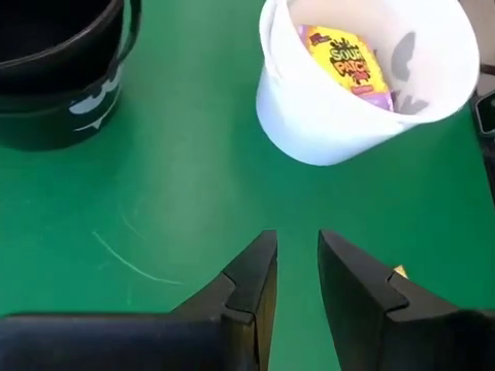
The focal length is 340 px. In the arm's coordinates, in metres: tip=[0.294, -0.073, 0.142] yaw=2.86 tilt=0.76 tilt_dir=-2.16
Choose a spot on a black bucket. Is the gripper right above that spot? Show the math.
Black bucket: at (24, 75)
Where the gripper would land: (229, 285)
Gap right in the image ≈ -0.114 m
Gap up in the image ≈ 0.081 m
Image right, in the arm's axes = (cos(yaw), sin(yaw)) = (cos(2.86), sin(2.86)) = (-0.961, 0.278)
Image up, in the arm's axes = (-sin(yaw), cos(yaw)) = (-0.278, -0.961)
Move = gap right × image right + gap up × image up = -0.114 × (-0.961, 0.278) + 0.081 × (-0.278, -0.961) = (0.087, -0.110) m
New position = tip + move = (0.294, -0.073) + (0.087, -0.110) = (0.381, -0.183) m
Length of the move = √(0.087² + (-0.110)²) = 0.140 m
Lined up (within 0.02 m)? 0.140 ≥ 0.02, so no
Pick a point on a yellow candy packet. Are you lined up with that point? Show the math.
Yellow candy packet: at (340, 52)
Where the gripper would land: (229, 285)
Gap right in the image ≈ 0.067 m
Gap up in the image ≈ 0.166 m
Image right, in the arm's axes = (cos(yaw), sin(yaw)) = (cos(2.86), sin(2.86)) = (-0.961, 0.278)
Image up, in the arm's axes = (-sin(yaw), cos(yaw)) = (-0.278, -0.961)
Move = gap right × image right + gap up × image up = 0.067 × (-0.961, 0.278) + 0.166 × (-0.278, -0.961) = (-0.111, -0.141) m
New position = tip + move = (0.294, -0.073) + (-0.111, -0.141) = (0.183, -0.214) m
Length of the move = √((-0.111)² + (-0.141)²) = 0.179 m
Lined up (within 0.02 m)? 0.179 ≥ 0.02, so no
